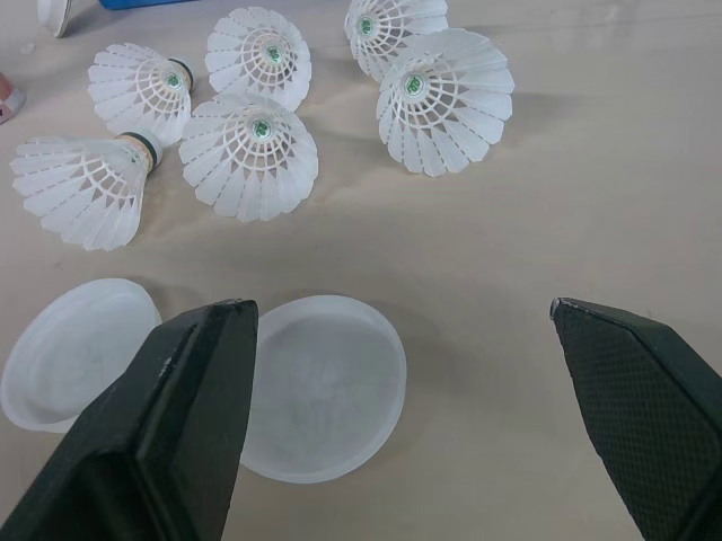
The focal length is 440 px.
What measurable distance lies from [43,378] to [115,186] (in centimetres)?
10.1

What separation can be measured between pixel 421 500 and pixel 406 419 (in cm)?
2.5

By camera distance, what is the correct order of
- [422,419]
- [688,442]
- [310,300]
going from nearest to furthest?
[688,442]
[422,419]
[310,300]

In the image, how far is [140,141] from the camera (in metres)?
0.258

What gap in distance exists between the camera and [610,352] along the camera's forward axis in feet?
0.256

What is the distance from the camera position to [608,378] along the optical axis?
0.260 feet

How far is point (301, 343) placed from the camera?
0.542 ft

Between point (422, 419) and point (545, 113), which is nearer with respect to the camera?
point (422, 419)

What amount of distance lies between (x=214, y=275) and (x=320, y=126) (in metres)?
0.113

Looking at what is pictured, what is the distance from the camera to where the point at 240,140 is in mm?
228

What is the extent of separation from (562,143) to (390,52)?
0.415 feet

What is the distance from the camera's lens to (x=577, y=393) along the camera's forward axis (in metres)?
0.091

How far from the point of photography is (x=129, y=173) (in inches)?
9.19

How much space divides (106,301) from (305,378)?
11.4 centimetres

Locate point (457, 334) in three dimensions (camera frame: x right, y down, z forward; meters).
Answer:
(0.032, 0.022, 0.151)

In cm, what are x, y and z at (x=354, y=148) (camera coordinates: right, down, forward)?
(-0.5, -6.6, 23.8)

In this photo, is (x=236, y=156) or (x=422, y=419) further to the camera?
(x=236, y=156)

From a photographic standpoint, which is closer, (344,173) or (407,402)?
(407,402)

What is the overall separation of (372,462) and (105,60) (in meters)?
0.279

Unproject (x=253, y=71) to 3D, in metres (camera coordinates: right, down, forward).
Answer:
(-0.069, -0.126, 0.276)

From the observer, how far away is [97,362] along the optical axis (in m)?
0.182

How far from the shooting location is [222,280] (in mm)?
198

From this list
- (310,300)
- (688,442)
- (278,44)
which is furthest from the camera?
(278,44)
